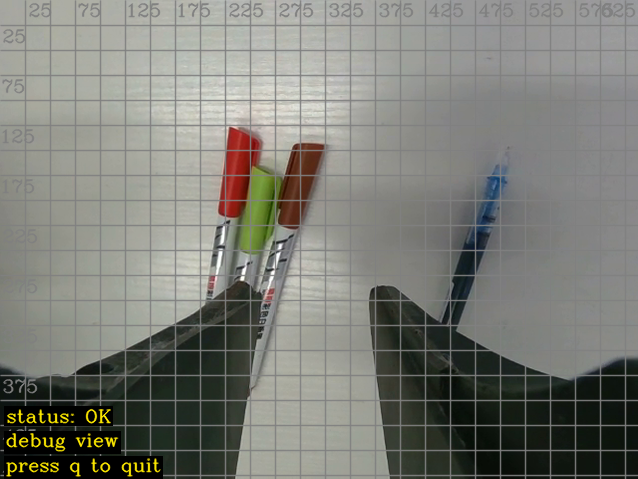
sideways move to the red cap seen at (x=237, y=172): left by 3.6 cm
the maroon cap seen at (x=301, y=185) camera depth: 20.1 cm
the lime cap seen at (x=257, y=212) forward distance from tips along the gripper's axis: 6.0 cm
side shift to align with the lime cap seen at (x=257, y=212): left by 2.7 cm
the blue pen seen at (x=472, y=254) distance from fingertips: 9.2 cm
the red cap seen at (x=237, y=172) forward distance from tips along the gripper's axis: 7.1 cm
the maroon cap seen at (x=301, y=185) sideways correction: left by 0.6 cm
